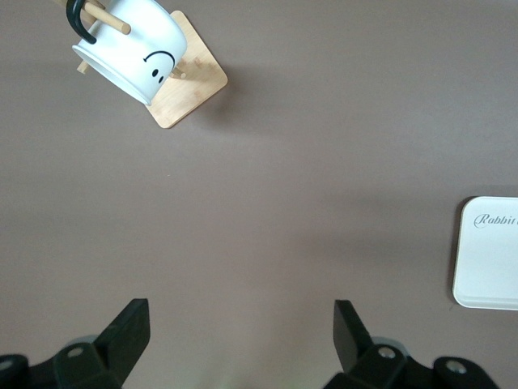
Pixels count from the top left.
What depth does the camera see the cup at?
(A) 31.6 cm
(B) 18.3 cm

(A)

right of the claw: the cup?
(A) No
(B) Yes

(A)

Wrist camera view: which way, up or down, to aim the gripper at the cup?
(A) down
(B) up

(B)

